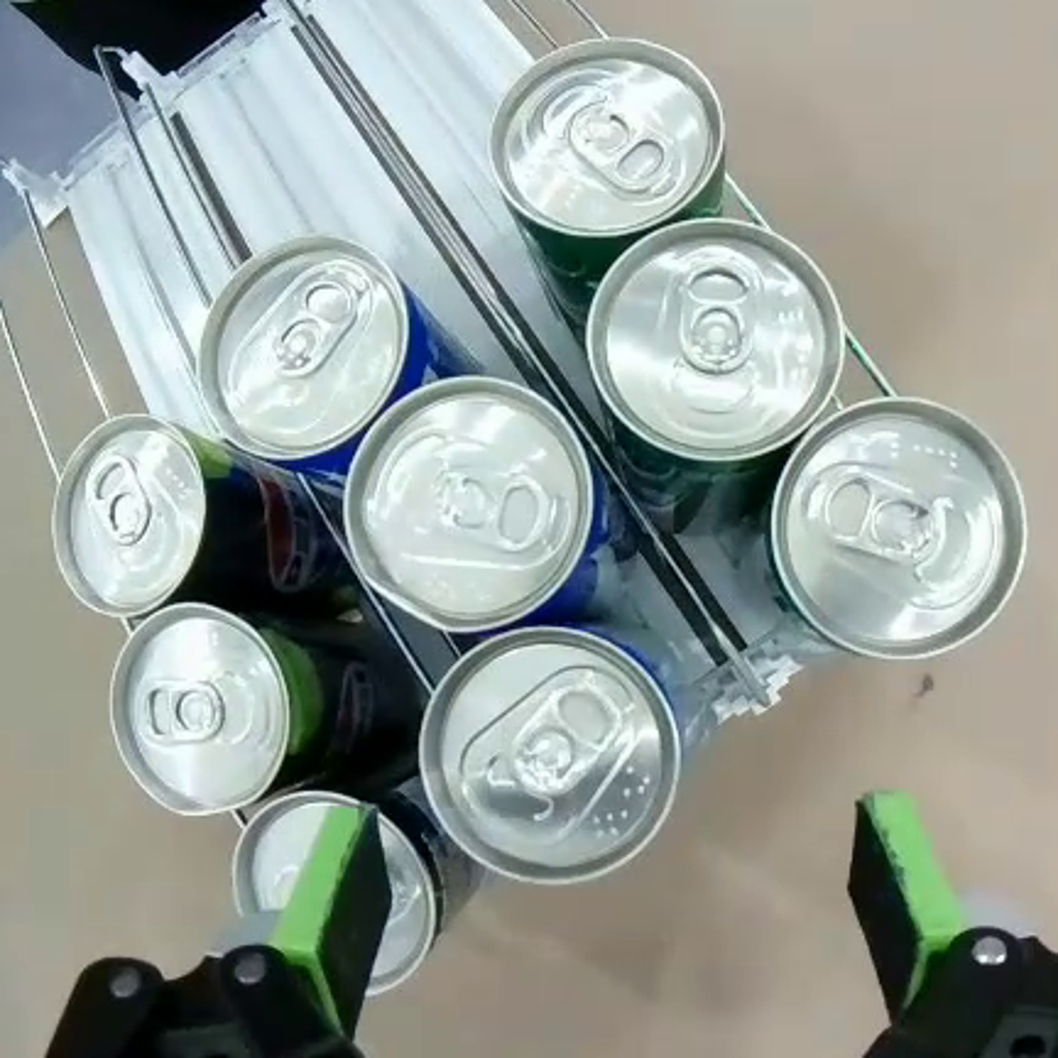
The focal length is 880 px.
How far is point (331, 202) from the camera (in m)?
0.33
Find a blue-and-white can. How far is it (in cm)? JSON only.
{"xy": [483, 522], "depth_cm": 17.5}
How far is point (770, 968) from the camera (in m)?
0.30
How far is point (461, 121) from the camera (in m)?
0.33
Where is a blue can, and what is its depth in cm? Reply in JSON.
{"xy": [319, 339], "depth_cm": 18.1}
